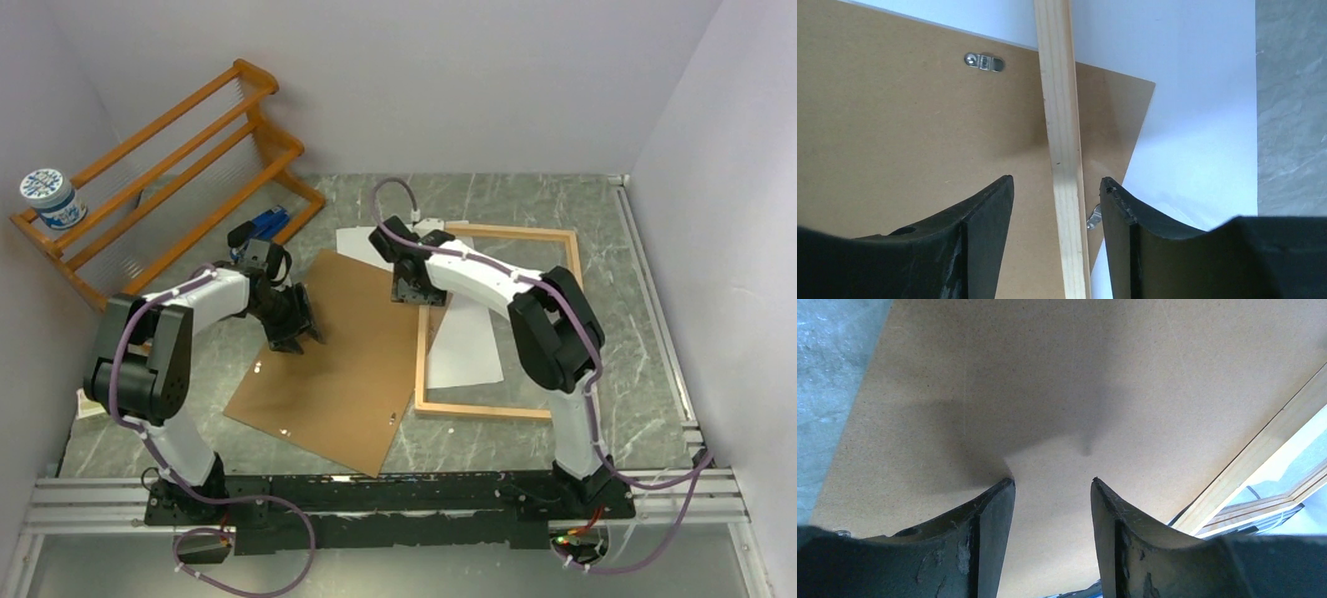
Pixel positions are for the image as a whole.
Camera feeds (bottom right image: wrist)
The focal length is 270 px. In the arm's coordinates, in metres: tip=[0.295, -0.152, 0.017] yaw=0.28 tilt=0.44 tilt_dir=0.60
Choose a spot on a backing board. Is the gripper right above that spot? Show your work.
Backing board: pixel (1047, 374)
Where the gripper would land: (1044, 471)
Error right in the image ~ 0.003 m
Error up in the image ~ 0.061 m
Image right, in the arm's axes = (cos(yaw), sin(yaw)) = (cos(0.28), sin(0.28)) = (0.961, 0.276)
Image up, in the arm's axes = (-sin(yaw), cos(yaw)) = (-0.276, 0.961)
Move = error right * image right + error up * image up = 0.003 * (0.961, 0.276) + 0.061 * (-0.276, 0.961) = (-0.014, 0.059) m
New position = tip + move = (0.295, -0.152) + (-0.014, 0.059) = (0.281, -0.093) m
Length of the move = sqrt((-0.014)**2 + 0.059**2) = 0.061 m
Lined up (within 0.02 m)? 0.061 >= 0.02, so no
